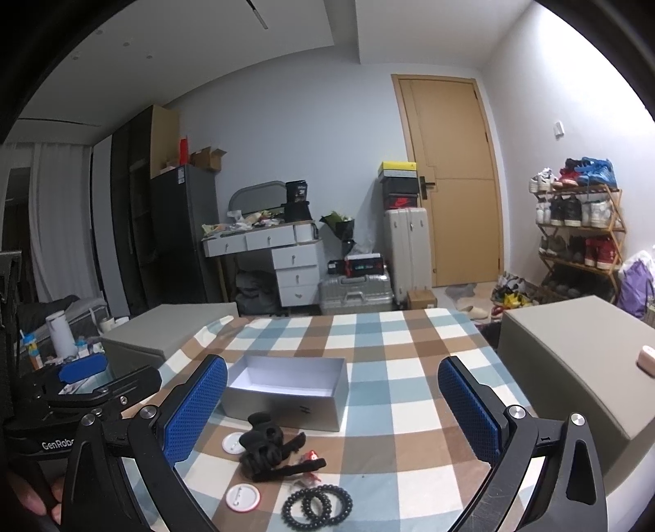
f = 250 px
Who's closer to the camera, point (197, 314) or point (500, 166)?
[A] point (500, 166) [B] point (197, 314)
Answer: [B] point (197, 314)
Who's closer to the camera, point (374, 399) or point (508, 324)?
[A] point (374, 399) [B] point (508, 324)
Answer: [A] point (374, 399)
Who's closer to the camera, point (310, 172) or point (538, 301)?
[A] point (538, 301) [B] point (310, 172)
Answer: [A] point (538, 301)
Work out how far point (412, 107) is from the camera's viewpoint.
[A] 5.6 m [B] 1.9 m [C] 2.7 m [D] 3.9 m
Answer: [B] 1.9 m
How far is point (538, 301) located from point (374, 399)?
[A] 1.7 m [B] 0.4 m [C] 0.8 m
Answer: [A] 1.7 m
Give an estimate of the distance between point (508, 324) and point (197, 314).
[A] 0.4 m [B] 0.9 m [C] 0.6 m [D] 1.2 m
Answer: [B] 0.9 m
